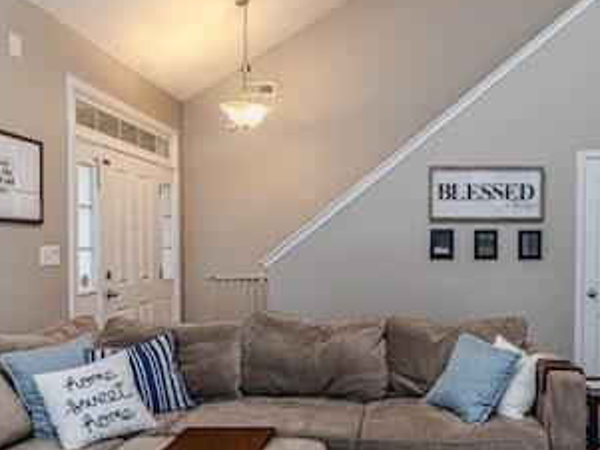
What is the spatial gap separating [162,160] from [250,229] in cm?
112

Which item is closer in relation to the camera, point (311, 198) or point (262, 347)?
point (262, 347)

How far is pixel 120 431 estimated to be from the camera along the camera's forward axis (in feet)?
8.96

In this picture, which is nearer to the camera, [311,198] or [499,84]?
[499,84]

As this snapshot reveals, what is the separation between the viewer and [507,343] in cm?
289

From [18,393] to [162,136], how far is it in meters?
3.62

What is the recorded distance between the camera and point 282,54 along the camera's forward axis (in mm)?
6162

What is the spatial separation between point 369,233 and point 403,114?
1.87 meters

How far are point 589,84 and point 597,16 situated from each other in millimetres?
538

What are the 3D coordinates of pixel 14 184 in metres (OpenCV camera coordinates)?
(-1.61, -0.22, 3.67)

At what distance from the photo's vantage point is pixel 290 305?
4.72 meters

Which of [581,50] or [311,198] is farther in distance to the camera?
[311,198]

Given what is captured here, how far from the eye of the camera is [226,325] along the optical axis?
340 cm

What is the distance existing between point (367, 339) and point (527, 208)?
206 centimetres

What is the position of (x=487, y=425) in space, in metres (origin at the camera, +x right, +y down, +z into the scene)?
(0.89, 0.95, 2.54)

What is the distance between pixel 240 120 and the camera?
5031 millimetres

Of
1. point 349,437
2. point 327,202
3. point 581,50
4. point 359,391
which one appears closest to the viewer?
point 349,437

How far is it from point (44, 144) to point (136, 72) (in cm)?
162

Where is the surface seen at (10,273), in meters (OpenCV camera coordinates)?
(-1.63, 0.30, 3.63)

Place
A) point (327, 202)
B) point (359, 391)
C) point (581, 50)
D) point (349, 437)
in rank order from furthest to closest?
point (327, 202) > point (581, 50) > point (359, 391) > point (349, 437)

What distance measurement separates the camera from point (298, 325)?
3.35 metres

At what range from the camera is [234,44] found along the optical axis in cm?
582

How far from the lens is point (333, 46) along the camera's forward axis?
19.9 ft
